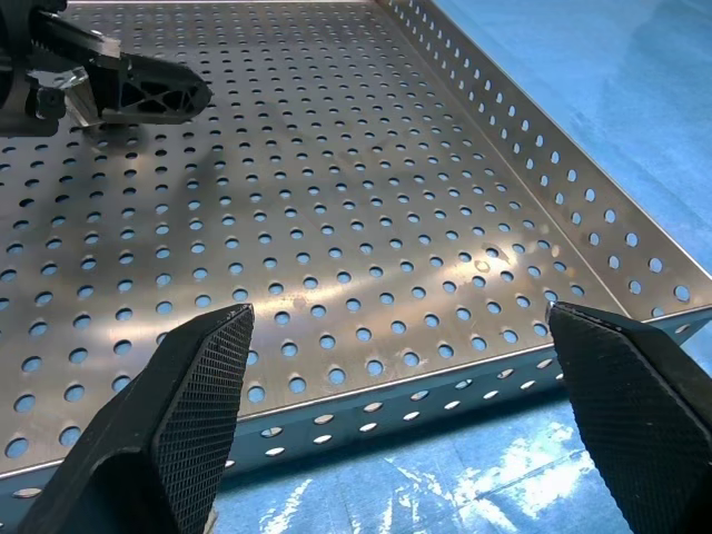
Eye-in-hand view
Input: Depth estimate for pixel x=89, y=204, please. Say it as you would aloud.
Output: Twenty-one centimetres
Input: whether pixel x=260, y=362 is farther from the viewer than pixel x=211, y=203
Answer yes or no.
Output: No
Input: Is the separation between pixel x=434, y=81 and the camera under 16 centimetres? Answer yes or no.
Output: No
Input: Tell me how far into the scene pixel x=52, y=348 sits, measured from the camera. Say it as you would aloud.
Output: Sixteen centimetres
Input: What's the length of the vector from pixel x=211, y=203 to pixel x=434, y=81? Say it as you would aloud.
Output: Nineteen centimetres
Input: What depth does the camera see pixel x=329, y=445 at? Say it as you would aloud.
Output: Fifteen centimetres
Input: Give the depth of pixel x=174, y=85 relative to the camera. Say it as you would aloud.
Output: Twenty-one centimetres
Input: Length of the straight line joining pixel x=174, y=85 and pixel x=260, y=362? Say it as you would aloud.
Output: Fourteen centimetres
